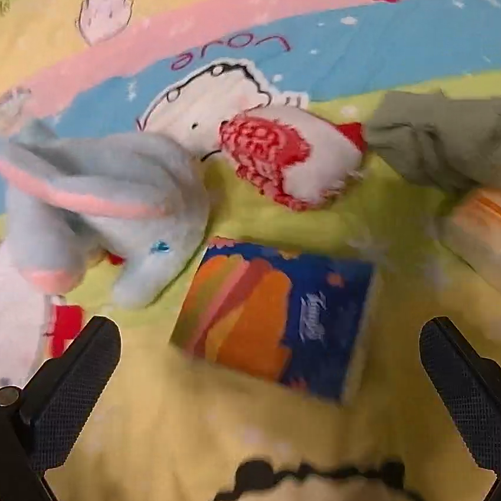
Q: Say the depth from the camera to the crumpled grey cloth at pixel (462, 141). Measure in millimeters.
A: Roughly 113 millimeters.
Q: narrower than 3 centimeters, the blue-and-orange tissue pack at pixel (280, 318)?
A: nope
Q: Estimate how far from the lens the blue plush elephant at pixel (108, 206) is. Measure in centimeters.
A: Close to 11.0 centimeters.
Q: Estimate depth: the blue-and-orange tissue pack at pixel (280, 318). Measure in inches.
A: Somewhere near 5.0 inches.
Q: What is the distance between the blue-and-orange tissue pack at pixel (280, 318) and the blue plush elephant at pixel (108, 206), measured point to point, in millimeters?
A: roughly 70 millimeters
